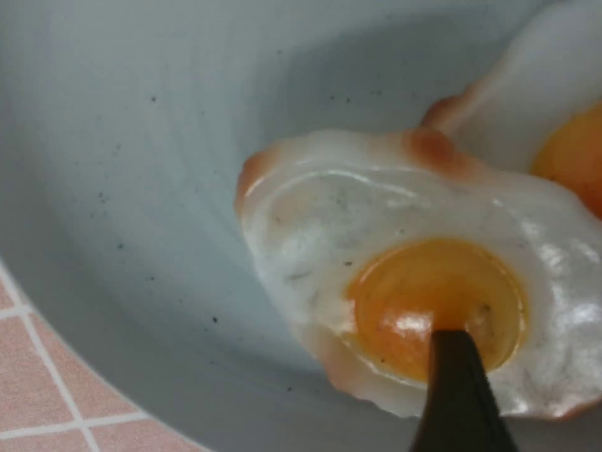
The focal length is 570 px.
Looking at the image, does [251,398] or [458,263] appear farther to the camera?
[251,398]

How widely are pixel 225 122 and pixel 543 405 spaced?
3.69 inches

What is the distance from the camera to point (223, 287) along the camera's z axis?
0.492 ft

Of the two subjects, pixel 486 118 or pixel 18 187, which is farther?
pixel 18 187

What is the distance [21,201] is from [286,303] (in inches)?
2.69

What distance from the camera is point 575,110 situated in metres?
0.112

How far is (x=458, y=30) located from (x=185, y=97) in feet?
0.203

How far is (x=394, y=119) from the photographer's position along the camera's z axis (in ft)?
0.400

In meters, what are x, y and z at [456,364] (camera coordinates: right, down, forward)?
(0.027, 0.024, 0.097)

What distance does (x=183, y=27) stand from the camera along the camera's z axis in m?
0.127

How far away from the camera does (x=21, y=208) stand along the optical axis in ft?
0.454

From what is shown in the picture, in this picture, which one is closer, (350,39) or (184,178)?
(350,39)

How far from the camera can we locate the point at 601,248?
0.104 metres

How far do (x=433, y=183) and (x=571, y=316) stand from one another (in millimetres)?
39

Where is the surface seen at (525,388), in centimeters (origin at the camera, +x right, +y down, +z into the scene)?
(4.7, 3.4, 11.7)

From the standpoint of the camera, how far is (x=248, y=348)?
0.153 metres

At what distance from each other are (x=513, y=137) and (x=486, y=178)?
0.018 m

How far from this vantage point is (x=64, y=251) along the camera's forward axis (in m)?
0.144

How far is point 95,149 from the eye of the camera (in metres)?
0.142

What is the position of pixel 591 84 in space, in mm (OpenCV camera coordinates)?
(57, -28, 110)

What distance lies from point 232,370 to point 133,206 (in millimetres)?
49
